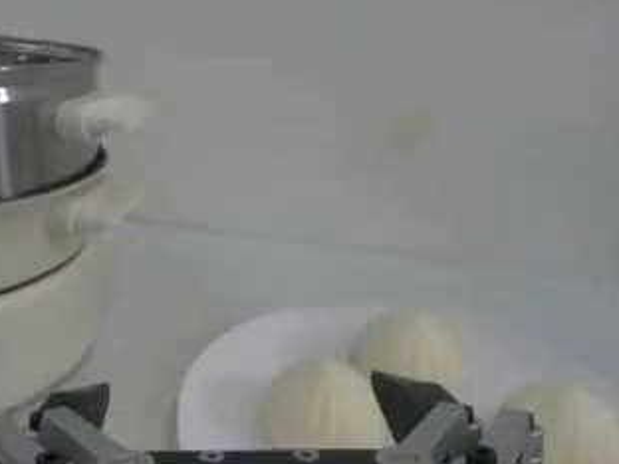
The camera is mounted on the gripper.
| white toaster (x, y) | No white toaster visible. |
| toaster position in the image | Can't see any toaster. |
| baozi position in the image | (x=324, y=401) |
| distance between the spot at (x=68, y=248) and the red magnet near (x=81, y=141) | No red magnet visible. |
